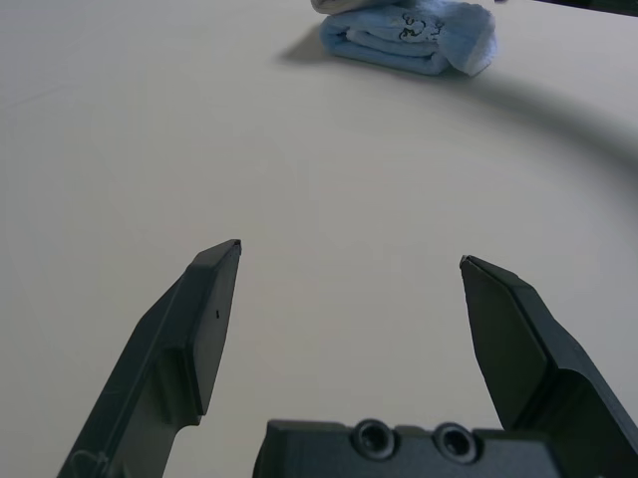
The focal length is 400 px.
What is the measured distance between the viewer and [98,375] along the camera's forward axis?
0.196 m

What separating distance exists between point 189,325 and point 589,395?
0.262 ft

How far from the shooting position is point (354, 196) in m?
0.281

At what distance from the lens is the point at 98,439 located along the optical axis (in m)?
0.062

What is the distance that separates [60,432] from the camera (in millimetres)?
179

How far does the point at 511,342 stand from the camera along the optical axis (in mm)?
91

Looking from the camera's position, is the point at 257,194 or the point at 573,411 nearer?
the point at 573,411

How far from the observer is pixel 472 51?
372 millimetres

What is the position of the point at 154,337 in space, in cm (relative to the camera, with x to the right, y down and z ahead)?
(-3.4, 2.0, 8.1)

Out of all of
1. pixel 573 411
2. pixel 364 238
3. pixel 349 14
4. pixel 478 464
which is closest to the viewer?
pixel 478 464

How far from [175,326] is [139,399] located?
0.018 metres

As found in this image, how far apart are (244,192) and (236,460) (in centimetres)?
17.4

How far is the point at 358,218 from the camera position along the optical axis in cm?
26.7

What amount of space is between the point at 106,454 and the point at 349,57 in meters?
0.440

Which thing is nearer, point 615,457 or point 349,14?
point 615,457

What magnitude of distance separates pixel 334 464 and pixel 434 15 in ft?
1.386

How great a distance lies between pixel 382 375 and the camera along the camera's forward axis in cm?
19.8

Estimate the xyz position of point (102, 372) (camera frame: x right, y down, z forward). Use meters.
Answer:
(-0.110, 0.067, 0.198)

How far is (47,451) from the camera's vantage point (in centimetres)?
17.4

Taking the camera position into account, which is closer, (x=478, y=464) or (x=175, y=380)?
(x=478, y=464)

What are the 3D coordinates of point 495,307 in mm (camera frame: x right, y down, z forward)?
(45, 17, 100)

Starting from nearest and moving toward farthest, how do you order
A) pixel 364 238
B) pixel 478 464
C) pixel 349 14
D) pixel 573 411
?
1. pixel 478 464
2. pixel 573 411
3. pixel 364 238
4. pixel 349 14
